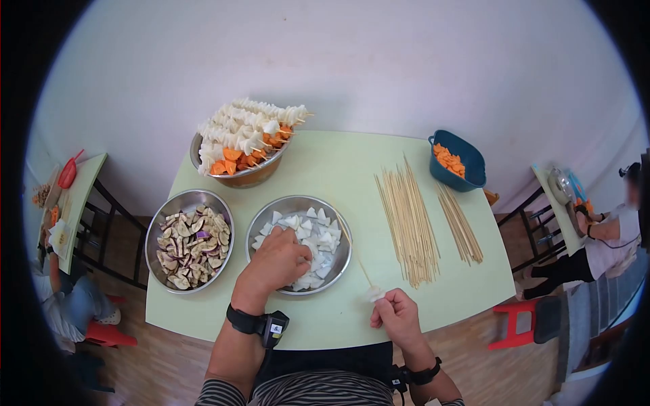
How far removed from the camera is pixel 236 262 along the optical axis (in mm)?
352

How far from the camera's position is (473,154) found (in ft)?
1.93

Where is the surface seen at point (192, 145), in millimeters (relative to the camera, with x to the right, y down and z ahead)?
(-361, -136, 409)

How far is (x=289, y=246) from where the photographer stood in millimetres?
331

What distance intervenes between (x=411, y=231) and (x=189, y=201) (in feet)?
1.97

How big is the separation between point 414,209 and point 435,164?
15.8 cm

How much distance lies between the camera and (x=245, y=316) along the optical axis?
263mm

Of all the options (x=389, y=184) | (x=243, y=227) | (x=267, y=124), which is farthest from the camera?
(x=389, y=184)

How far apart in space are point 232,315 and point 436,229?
1.869 ft

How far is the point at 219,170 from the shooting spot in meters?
0.35

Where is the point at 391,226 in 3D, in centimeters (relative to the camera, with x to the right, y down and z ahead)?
(12.4, 6.2, 48.3)

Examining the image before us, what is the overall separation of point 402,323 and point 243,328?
10.12 inches

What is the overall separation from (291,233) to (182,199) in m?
0.38

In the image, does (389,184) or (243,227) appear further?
(389,184)

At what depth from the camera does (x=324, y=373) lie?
1.131ft

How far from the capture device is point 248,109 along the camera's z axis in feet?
1.40

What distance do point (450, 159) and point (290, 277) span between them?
56.9cm

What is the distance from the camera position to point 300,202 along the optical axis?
19.56 inches

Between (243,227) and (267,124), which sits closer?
(267,124)

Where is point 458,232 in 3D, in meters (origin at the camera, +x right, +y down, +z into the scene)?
(0.321, 0.087, 0.495)

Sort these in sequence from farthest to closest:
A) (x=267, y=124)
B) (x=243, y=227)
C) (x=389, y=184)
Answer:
(x=389, y=184) → (x=243, y=227) → (x=267, y=124)

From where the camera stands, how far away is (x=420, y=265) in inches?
17.06
